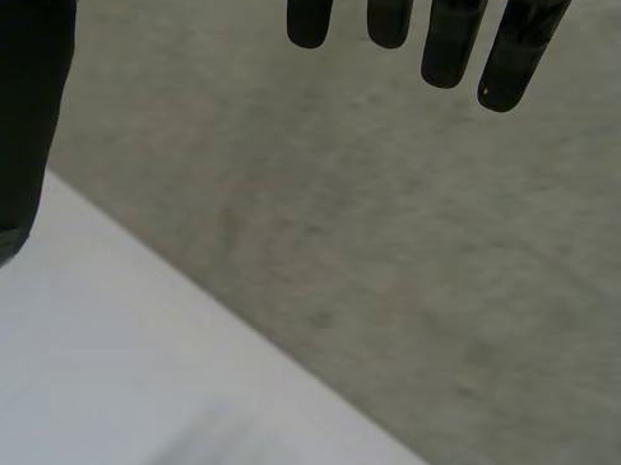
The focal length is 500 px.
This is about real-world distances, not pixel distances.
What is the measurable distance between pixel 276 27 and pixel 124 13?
24.4cm

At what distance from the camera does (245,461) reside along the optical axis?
0.456m

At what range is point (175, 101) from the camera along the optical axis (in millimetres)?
719

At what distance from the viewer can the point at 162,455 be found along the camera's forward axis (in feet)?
1.323

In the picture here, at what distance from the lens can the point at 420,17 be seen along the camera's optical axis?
62.3 centimetres

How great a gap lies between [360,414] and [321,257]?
0.214 m

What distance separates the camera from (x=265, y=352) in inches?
26.38

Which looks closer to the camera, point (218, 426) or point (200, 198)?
point (218, 426)

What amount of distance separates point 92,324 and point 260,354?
232mm

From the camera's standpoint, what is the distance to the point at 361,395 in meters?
0.680

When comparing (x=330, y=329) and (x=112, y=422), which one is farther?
(x=330, y=329)

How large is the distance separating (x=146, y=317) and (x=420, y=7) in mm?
501

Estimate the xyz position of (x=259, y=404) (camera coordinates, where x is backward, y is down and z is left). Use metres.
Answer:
(-0.553, 0.189, 0.056)

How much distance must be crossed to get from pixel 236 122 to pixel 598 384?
56.1 centimetres

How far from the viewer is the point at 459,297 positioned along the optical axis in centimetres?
63.8

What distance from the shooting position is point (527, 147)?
604mm

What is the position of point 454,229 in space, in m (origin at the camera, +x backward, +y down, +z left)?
(-0.633, -0.003, -0.179)

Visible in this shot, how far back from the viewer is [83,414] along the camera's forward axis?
39.1 cm

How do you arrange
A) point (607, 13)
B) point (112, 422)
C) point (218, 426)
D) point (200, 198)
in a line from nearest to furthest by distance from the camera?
point (112, 422)
point (218, 426)
point (607, 13)
point (200, 198)

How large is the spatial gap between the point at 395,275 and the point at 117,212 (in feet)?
1.398

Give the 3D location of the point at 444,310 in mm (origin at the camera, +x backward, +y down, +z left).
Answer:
(-644, 98, -169)

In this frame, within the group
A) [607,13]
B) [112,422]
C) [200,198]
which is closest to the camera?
[112,422]

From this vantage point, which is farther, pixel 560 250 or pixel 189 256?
pixel 189 256
